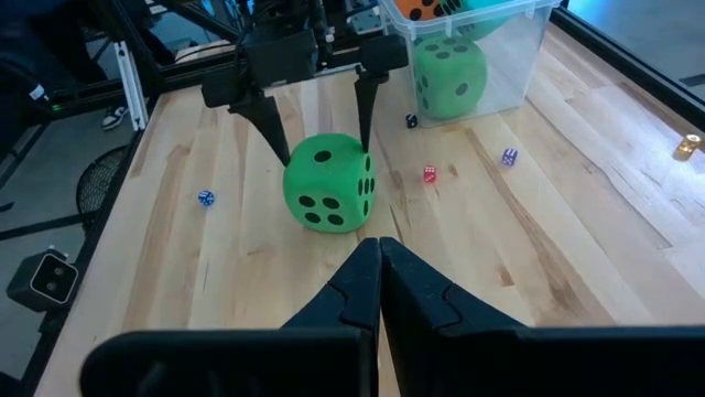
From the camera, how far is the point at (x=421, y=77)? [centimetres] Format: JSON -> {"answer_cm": 42.8}
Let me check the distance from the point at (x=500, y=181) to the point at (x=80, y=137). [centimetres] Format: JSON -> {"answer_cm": 272.8}
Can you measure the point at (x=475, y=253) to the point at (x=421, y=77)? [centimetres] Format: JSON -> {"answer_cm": 21.5}
